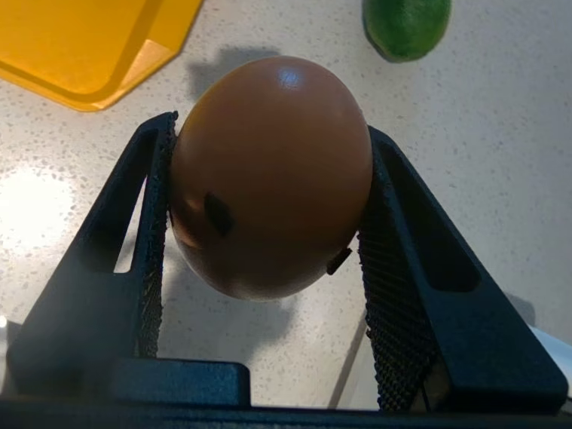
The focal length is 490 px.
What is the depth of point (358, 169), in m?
0.098
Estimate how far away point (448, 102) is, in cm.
43.9
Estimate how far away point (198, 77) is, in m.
0.388
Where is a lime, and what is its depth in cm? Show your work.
Pixel: (406, 7)
Edge pixels: (362, 9), (450, 9)
Span in pixels = 450 − 362 = 88 px
Actual span ≈ 6.6 cm
Depth = focal length × actual span ÷ span in pixels = 490 × 6.6 ÷ 88 = 36.8 cm
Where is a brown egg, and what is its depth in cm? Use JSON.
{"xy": [272, 148], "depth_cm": 9.3}
